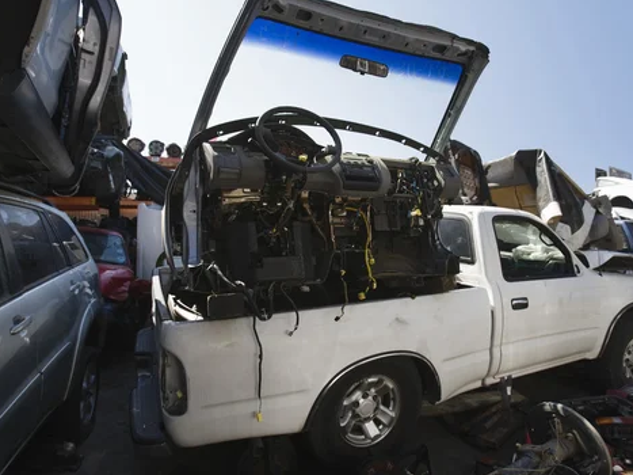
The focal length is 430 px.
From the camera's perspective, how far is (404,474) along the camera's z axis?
2.51 m

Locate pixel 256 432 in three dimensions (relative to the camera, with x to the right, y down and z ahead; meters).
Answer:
(-0.33, 1.08, 2.40)

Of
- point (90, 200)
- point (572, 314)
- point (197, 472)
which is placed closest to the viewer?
point (197, 472)

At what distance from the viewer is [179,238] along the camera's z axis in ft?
9.13

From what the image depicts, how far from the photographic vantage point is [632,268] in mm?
4080

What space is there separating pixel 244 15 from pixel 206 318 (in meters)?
1.92

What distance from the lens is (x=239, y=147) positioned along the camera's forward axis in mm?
2602

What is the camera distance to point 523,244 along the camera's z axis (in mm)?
4349

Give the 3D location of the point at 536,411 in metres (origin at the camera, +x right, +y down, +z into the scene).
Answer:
(1.47, 1.16, 2.90)

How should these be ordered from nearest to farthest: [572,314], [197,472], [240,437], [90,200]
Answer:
[240,437], [197,472], [572,314], [90,200]

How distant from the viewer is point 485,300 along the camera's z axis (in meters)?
3.26

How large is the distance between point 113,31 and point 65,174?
42.3 inches

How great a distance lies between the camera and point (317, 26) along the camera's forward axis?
3.04 metres

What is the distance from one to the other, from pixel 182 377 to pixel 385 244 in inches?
64.7

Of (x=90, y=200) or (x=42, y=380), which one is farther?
(x=90, y=200)

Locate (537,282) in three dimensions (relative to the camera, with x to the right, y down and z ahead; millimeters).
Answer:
(1835, 375, 3583)

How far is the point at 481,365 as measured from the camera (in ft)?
10.6

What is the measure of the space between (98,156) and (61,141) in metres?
4.71

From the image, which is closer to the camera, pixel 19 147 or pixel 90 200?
pixel 19 147

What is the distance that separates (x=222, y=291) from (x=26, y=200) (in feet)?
5.64

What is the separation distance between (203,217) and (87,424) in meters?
2.03

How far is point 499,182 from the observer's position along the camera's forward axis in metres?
6.28

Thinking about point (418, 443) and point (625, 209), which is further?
point (625, 209)
